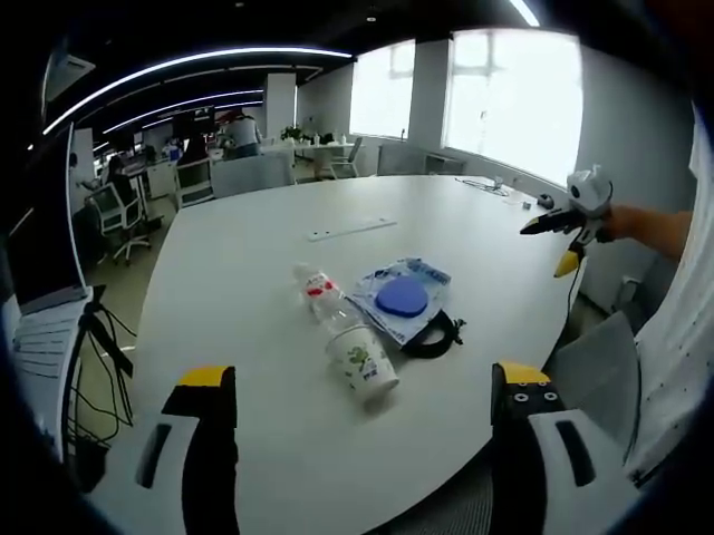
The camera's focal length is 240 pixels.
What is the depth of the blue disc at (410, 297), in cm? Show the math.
Physical size ≈ 8.6 cm
Endpoints: (379, 289), (428, 302)
Size in pixels = √((428 − 379)² + (302 − 289)²) = 51 px
Distance = focal length × physical size / size in pixels = 240 × 8.6 / 51 = 40.5 cm
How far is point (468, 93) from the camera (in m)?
2.103
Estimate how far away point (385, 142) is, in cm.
352.1
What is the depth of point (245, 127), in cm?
202.9
